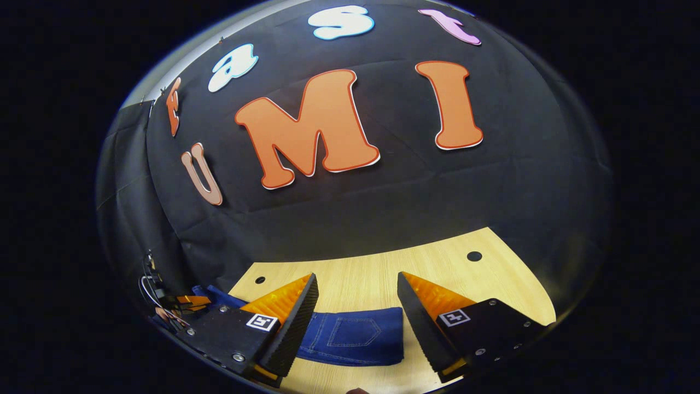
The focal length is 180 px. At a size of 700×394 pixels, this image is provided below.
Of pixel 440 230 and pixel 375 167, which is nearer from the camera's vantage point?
pixel 375 167

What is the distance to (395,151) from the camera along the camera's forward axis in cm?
45.3

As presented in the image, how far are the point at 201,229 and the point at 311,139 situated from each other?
2.665 ft

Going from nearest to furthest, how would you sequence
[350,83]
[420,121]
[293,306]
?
[293,306] → [350,83] → [420,121]

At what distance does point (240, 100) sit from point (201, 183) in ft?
1.473

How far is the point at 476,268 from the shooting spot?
43.1 cm

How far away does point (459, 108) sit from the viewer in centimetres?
36.0

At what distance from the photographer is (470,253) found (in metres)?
0.511

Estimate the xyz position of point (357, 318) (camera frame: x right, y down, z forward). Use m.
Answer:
(0.018, 0.381, 0.398)

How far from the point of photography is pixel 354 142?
1.437 feet

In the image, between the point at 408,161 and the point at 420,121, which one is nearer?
the point at 420,121

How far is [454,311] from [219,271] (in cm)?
124.0

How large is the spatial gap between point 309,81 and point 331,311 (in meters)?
0.760

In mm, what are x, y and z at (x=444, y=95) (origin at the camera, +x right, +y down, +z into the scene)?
(257, -329, 346)

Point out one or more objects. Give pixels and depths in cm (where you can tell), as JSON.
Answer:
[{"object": "light wooden table", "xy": [378, 271], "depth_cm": 58.8}, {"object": "jeans", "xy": [355, 338]}]

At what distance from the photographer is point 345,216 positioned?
1.909 ft

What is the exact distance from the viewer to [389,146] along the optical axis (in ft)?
1.460

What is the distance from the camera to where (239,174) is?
20.39 inches
